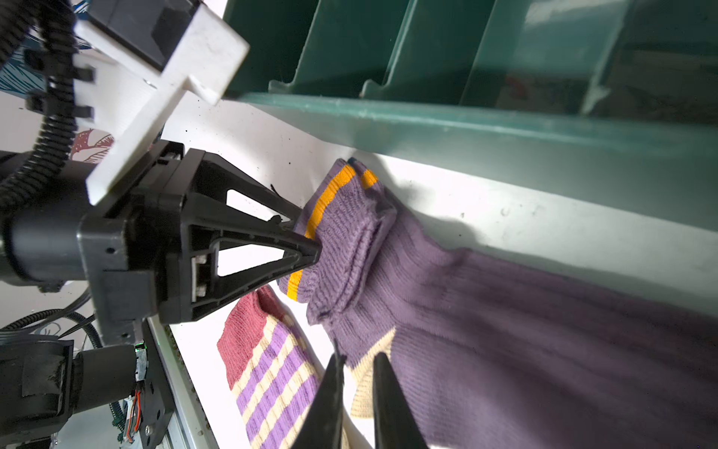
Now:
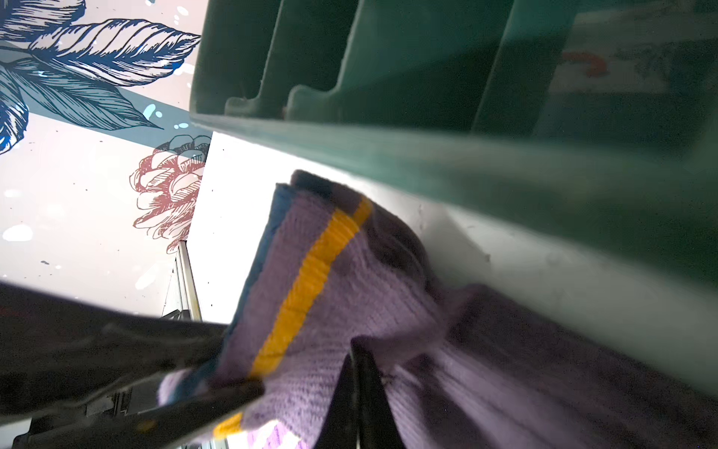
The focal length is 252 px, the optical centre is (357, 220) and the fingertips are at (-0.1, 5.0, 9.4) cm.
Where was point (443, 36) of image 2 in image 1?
[445, 60]
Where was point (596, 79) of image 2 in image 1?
[521, 101]
